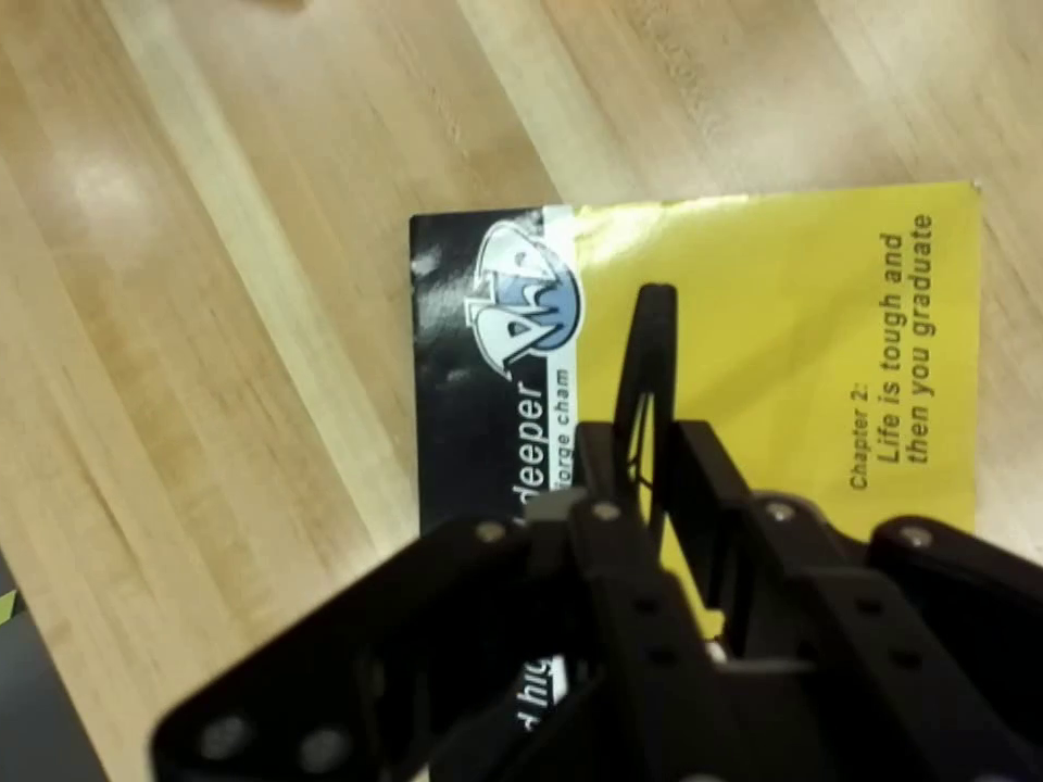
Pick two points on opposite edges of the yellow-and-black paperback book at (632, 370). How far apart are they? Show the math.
True size ~ 19.1 cm
Opposite edges: (416, 379), (977, 357)
Size in pixels = sqrt((977 - 416)**2 + (379 - 357)**2) = 561 px
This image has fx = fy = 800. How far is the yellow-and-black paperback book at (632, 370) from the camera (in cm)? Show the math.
Depth = focal length * true size / size in pixels = 800 * 19.1 / 561 = 27.2 cm
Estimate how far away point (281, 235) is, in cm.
32.7
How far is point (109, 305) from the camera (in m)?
0.352
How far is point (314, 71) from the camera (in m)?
0.317
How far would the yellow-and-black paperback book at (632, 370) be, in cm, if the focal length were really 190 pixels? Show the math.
Depth = focal length * true size / size in pixels = 190 * 19.1 / 561 = 6.5 cm
